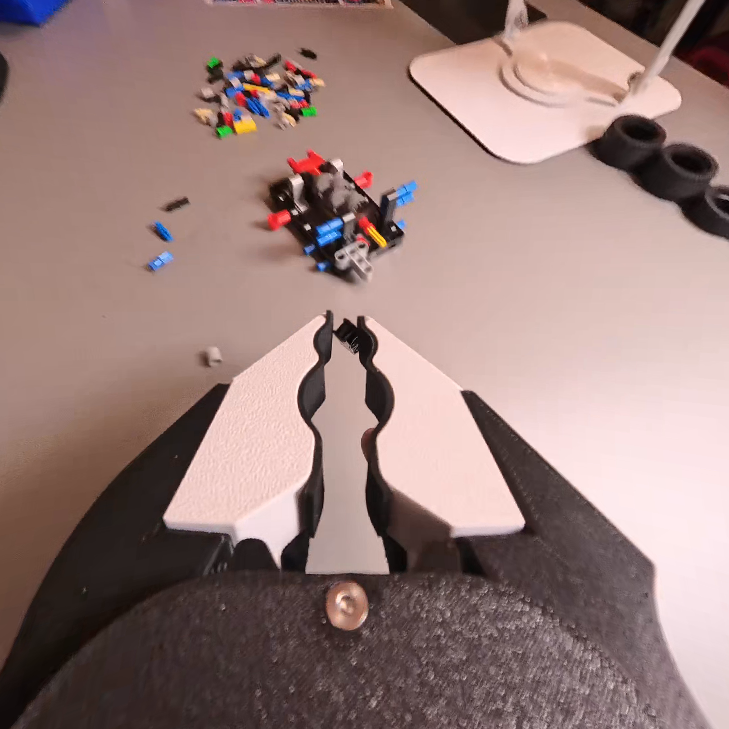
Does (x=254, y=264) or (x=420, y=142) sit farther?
(x=420, y=142)

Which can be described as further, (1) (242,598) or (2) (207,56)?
(2) (207,56)

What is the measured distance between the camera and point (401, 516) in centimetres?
7.3

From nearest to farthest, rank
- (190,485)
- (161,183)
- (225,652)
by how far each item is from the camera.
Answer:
(225,652), (190,485), (161,183)

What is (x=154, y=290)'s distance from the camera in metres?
0.22

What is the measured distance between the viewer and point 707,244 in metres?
0.27

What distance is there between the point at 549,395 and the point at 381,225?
144 millimetres

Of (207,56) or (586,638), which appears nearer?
(586,638)

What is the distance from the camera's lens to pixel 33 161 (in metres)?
0.25

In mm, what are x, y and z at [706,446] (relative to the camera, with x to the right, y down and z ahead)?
(184, 44, 208)

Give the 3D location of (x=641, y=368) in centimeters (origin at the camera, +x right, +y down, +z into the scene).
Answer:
(16.4, 0.1, 22.5)

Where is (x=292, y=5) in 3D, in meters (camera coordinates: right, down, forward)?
(-0.081, -0.394, 0.378)

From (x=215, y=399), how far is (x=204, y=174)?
24.4 centimetres

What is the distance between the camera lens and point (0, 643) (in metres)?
0.14

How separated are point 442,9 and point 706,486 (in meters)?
0.51

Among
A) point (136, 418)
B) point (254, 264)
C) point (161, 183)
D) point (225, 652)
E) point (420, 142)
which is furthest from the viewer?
point (420, 142)

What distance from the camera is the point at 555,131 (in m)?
0.31

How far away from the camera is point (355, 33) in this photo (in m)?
0.36

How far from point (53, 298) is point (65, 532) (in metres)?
0.14

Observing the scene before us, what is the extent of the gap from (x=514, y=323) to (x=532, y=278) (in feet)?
0.13

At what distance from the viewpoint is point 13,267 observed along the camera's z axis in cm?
21.5

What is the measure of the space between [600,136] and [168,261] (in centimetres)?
36.4

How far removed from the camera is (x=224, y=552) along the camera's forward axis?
0.06 metres
